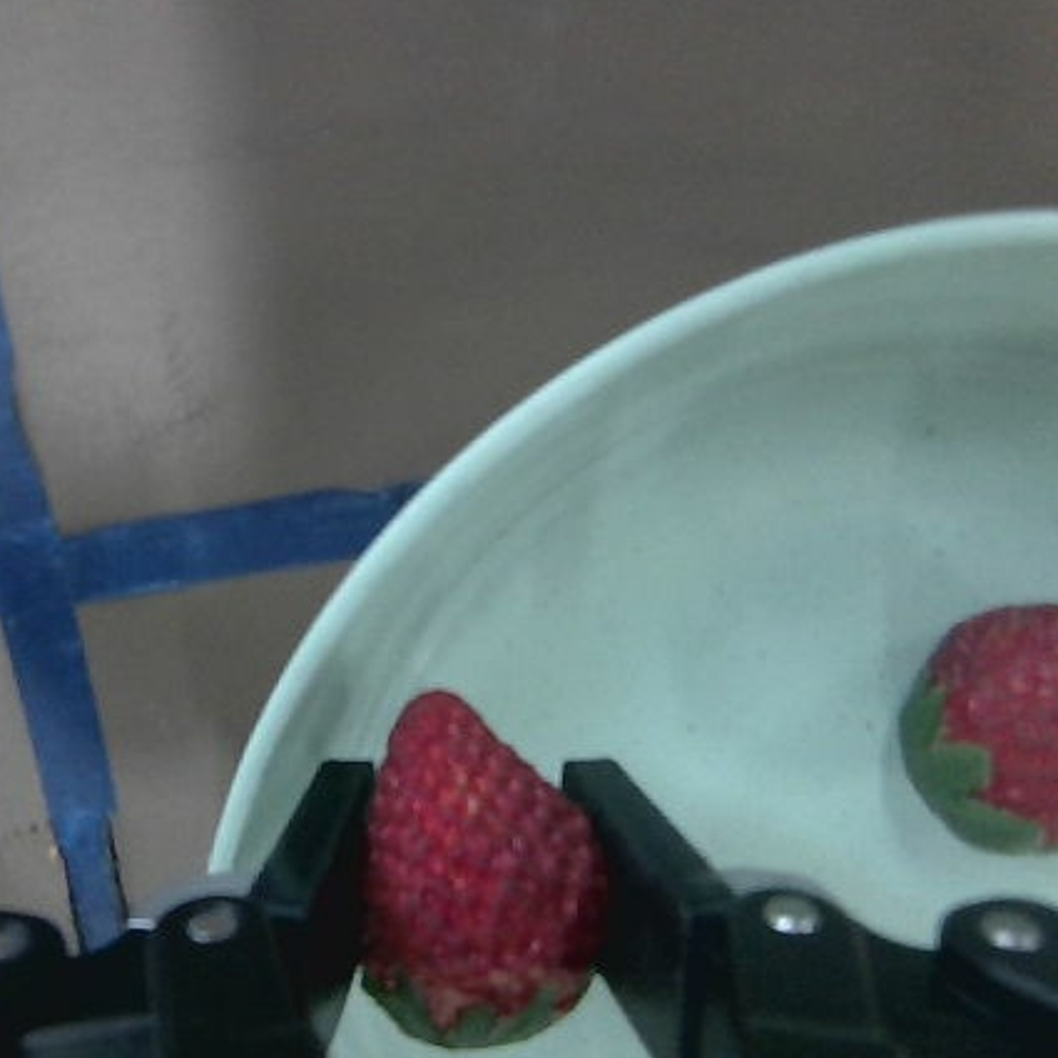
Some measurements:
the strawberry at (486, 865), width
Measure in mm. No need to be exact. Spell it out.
Twenty-six millimetres

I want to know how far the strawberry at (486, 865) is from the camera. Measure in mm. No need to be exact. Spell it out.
One hundred twenty-six millimetres

